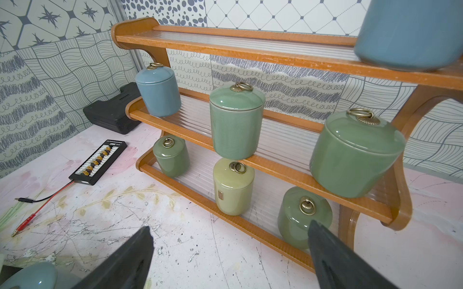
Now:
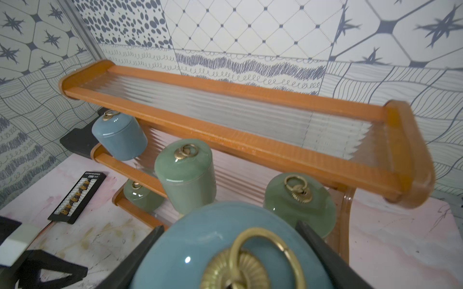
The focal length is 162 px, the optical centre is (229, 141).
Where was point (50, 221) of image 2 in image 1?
[70, 180]
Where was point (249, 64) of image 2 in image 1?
hidden
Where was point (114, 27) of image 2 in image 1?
[150, 5]
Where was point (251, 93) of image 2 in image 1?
[306, 38]
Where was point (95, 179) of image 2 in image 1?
[116, 147]
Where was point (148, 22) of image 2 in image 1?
[186, 0]
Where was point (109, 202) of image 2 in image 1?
[131, 168]
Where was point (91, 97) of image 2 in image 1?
[145, 38]
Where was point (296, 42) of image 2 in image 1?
[334, 18]
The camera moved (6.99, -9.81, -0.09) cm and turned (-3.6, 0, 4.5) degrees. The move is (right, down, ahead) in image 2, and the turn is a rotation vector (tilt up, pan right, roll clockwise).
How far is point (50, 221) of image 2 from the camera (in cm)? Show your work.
Same point in image 1: (70, 180)
Lens distortion: small, but non-square pixels can throw off triangulation
Depth ≈ 44.6 cm
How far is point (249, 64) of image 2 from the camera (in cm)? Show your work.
Same point in image 1: hidden, so can't triangulate
Depth ≈ 41.2 cm
